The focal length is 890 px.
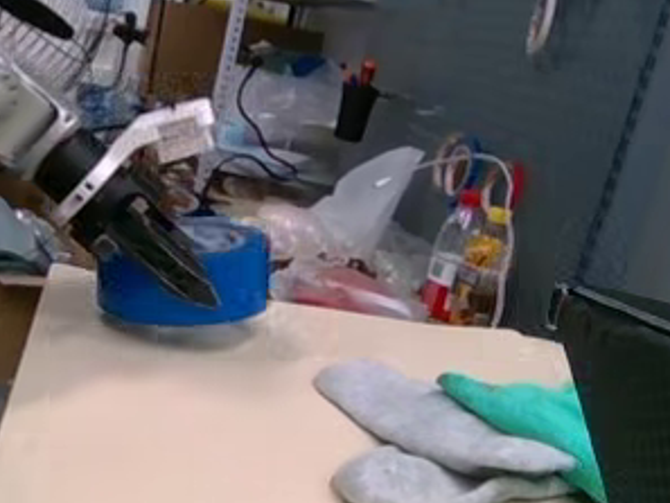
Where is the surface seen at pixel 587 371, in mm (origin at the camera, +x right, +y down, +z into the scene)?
(27, 13, 101)

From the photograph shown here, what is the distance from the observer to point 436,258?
4.028 ft

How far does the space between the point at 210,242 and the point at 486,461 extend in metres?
0.213

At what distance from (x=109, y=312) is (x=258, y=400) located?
128 mm

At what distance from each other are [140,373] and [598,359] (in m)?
0.447

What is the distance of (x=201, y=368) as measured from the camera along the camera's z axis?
1.792 ft

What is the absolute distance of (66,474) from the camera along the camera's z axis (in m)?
0.396

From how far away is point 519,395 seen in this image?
1.790 feet

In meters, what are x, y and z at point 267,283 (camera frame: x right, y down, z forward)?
(-0.046, 0.021, 0.588)

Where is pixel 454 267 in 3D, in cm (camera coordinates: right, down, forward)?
(15.3, 2.1, 120.4)

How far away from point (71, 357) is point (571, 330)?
0.452m

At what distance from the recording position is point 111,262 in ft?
1.836

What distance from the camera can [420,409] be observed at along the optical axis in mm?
536

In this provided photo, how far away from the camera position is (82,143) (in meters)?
0.522

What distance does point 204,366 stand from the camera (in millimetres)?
551

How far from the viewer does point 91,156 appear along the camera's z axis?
1.713ft
